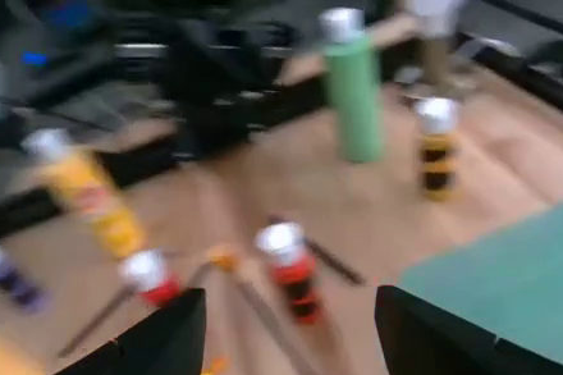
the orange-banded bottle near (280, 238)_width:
3.3 cm
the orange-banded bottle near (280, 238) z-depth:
31.0 cm
